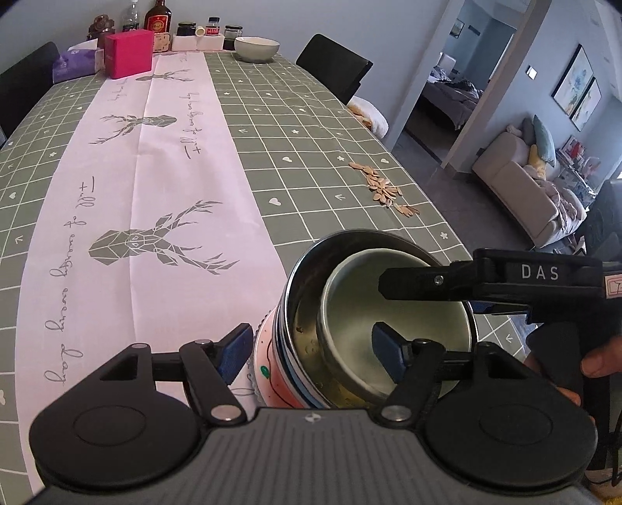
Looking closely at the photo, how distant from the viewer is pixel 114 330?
0.674ft

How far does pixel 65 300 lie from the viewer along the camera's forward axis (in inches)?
7.89

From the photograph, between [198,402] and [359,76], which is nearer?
[198,402]

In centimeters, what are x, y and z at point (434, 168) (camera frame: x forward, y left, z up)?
(235.4, -109.0, 82.0)

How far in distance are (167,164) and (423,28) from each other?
1.45 meters

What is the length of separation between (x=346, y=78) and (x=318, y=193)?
48.9 cm

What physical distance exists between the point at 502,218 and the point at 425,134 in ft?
4.22

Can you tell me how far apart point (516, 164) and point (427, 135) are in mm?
1162

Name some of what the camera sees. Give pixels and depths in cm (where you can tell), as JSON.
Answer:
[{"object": "steel bowl", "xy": [307, 311]}, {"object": "pink box", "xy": [128, 54], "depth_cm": 48.6}, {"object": "grey-green bowl", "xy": [257, 49], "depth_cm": 70.5}, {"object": "small pale green bowl", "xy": [393, 323]}, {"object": "worktop", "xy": [311, 155], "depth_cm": 45.7}]

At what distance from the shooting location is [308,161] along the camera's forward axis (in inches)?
17.49

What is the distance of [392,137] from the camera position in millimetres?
1608

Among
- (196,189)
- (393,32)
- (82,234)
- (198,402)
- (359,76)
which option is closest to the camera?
(198,402)

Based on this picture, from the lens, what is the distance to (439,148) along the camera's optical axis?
2.69 m

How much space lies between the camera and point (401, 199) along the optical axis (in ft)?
1.50

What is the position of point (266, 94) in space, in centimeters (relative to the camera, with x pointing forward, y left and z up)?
(59.2, 10.5, 38.4)

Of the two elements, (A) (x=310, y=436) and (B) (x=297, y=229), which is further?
(B) (x=297, y=229)

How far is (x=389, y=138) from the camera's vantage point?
5.302 feet

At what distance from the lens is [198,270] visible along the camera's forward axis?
0.27 metres
